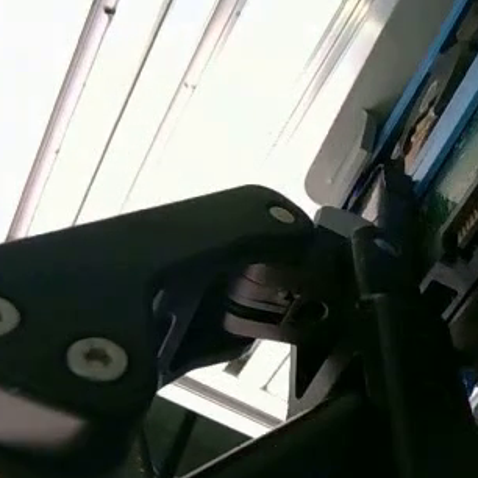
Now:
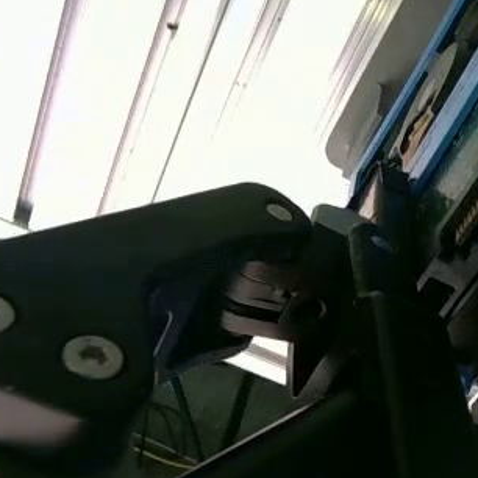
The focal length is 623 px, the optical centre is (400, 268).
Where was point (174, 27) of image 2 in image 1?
[111, 11]
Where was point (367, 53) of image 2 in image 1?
[342, 60]
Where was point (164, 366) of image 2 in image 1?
on the gripper
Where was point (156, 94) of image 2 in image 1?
[88, 88]
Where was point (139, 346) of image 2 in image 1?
on the gripper
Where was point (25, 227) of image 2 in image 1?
out of view
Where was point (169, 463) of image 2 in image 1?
out of view
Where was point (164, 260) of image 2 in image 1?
on the gripper
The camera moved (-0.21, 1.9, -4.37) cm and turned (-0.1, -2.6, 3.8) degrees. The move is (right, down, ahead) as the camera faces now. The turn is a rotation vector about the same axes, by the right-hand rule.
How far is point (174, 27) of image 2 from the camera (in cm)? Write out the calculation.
Same point in image 1: (111, 11)
Lens distortion: small
Corrected for the turn = (111, 11) rotated by (0.1, 2.6, -3.8) degrees = (129, 33)
Shift in x = 129 − 174 = -45 px
Pixels from centre = 129 − 400 = -271 px
Depth = (focal length × move right − pixels from centre × move ahead) ÷ shift = (623 × (-0.21) − (-271) × (-4.37)) ÷ (-45) = (-130.83 − 1184.27) ÷ (-45) = -1315.1 ÷ (-45) = 29.2 cm
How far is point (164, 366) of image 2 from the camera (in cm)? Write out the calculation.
Same point in image 1: it moves with the camera, so can't triangulate
Depth by eye ≈ 9.6 cm
